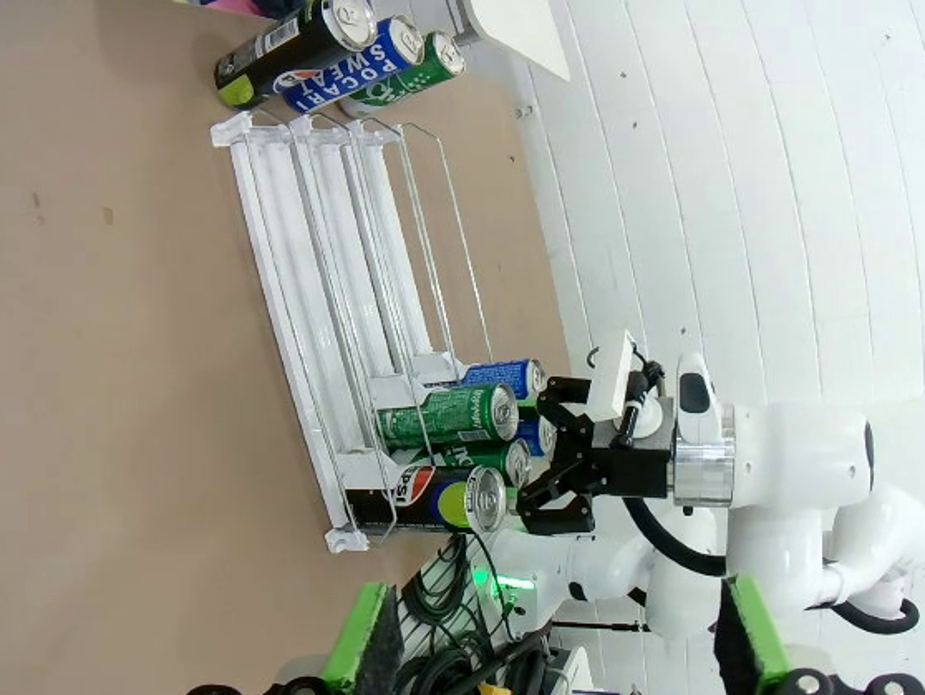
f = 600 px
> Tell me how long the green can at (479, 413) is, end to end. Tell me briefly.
Around 12.9 centimeters long.
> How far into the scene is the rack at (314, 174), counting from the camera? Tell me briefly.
Roughly 51.9 centimeters.
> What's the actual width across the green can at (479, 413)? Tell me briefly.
Best guess: 4.6 centimeters.
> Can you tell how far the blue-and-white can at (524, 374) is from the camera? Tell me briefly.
Close to 57.5 centimeters.
